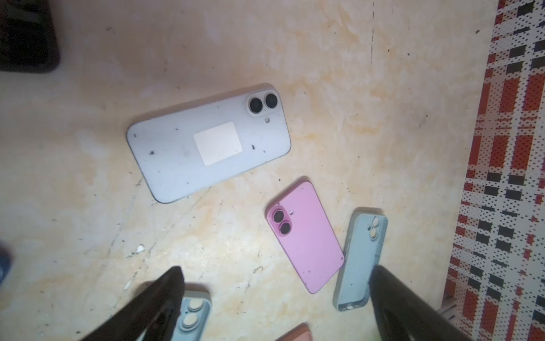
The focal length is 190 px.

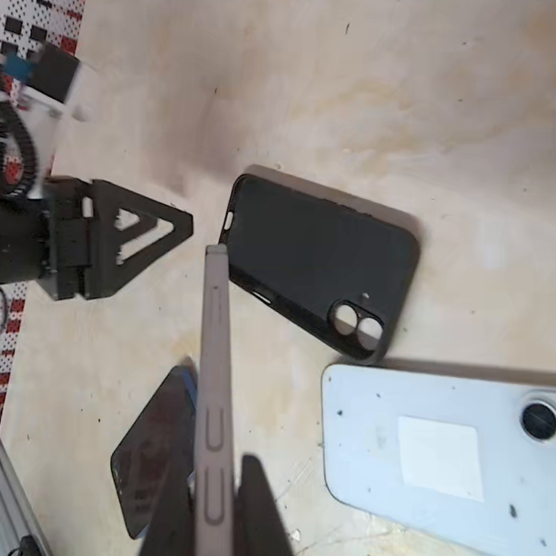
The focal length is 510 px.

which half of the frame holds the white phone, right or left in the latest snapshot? Right.
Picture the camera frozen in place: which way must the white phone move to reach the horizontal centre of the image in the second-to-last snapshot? Right.
